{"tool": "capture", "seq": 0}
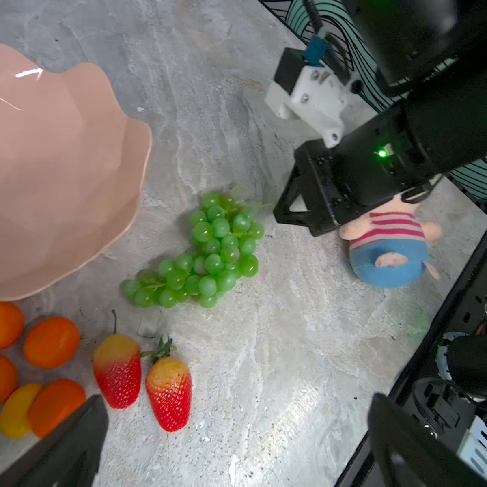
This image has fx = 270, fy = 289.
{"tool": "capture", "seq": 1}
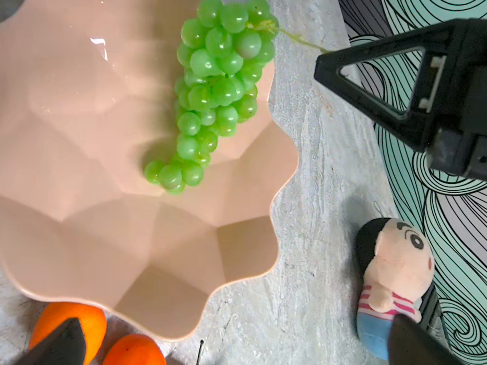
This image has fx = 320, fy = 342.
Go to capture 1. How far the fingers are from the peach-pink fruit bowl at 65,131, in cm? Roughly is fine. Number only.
18
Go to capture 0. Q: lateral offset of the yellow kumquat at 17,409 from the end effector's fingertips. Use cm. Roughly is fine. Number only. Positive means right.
-18
